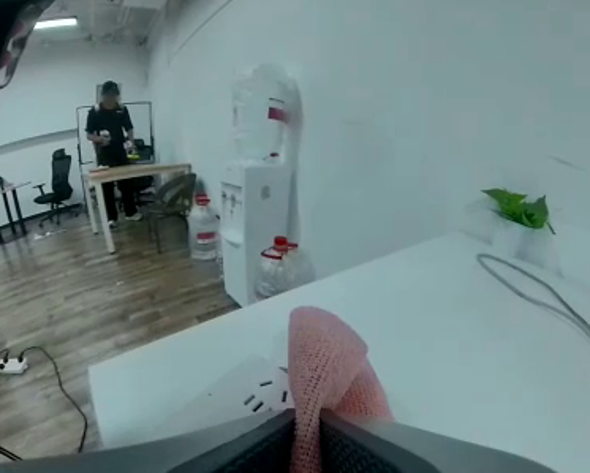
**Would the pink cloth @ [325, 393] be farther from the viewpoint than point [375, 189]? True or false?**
False

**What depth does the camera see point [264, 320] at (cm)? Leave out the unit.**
22.6

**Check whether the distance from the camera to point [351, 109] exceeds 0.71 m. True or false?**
True

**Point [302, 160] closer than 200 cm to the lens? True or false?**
True

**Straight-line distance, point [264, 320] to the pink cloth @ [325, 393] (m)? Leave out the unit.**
0.140

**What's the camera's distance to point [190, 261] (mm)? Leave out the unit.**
2061

